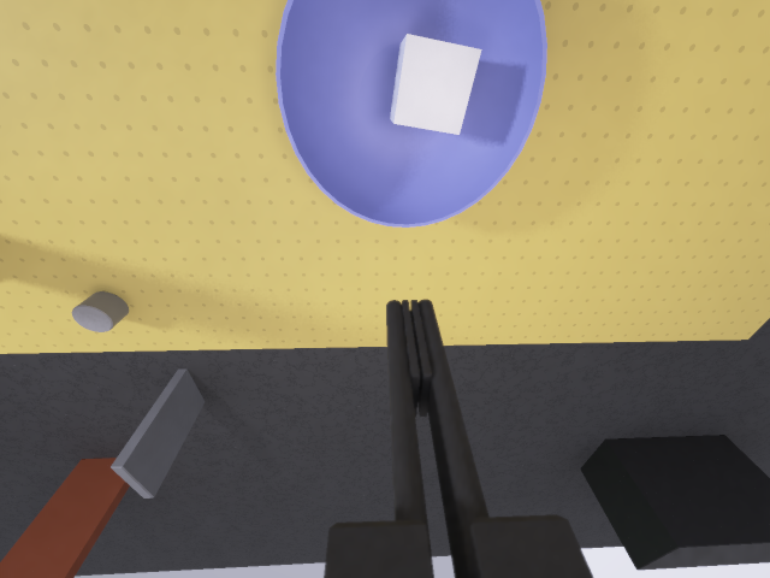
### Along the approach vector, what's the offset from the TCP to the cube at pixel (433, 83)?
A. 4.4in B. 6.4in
B.

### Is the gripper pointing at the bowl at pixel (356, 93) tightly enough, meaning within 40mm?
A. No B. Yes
A.

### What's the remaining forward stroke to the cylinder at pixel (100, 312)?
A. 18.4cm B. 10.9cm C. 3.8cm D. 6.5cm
A.

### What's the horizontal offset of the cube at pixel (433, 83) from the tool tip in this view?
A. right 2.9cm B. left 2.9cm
A.

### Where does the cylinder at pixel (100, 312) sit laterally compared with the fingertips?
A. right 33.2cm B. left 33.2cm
B.

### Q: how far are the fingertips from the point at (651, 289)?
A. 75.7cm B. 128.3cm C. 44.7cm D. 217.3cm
C.

